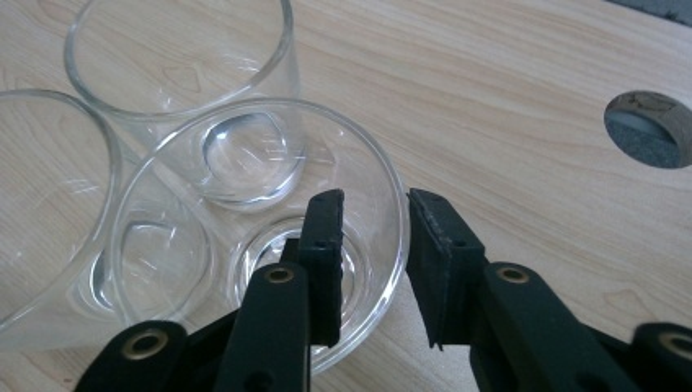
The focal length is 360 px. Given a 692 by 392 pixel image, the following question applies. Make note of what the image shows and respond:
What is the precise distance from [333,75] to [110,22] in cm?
16.1

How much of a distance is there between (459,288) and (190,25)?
24.2cm

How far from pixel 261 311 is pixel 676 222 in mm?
202

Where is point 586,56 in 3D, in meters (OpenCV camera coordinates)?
(0.144, -0.083, 0.209)

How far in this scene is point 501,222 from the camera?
170 millimetres

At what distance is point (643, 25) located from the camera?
0.712 ft

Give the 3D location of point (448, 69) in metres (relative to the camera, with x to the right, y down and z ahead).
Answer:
(0.061, -0.075, 0.209)

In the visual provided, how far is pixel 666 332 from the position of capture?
0.057 metres

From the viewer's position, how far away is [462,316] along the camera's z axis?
77 mm

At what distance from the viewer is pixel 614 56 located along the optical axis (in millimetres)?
208

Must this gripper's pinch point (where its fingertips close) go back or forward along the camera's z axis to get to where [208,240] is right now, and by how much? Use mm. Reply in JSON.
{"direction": "forward", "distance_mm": 55}

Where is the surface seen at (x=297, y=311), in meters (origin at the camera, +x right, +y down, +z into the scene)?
(-0.008, 0.020, 0.061)

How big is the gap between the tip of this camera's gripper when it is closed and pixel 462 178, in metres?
0.086

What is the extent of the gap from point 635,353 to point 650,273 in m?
0.135

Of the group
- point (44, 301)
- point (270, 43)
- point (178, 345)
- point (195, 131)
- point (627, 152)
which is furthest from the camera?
point (270, 43)

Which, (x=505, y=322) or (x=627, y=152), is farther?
(x=627, y=152)

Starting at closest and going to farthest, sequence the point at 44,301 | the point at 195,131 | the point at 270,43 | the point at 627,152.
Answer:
the point at 195,131, the point at 44,301, the point at 627,152, the point at 270,43

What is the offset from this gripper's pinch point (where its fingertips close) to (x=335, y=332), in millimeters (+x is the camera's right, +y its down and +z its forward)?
(-11, 24, -34)

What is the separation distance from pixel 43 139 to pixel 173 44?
93 mm

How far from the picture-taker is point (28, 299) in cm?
16.3

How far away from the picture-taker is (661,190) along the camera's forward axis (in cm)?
17.4

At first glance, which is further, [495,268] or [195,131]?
[195,131]

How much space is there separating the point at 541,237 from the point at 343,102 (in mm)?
124

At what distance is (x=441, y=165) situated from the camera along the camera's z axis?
0.184 m

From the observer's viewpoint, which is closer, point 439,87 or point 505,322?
point 505,322

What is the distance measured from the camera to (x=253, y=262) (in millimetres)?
167

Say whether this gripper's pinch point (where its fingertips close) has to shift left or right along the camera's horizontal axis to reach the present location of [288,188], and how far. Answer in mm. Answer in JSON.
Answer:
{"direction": "left", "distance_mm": 37}
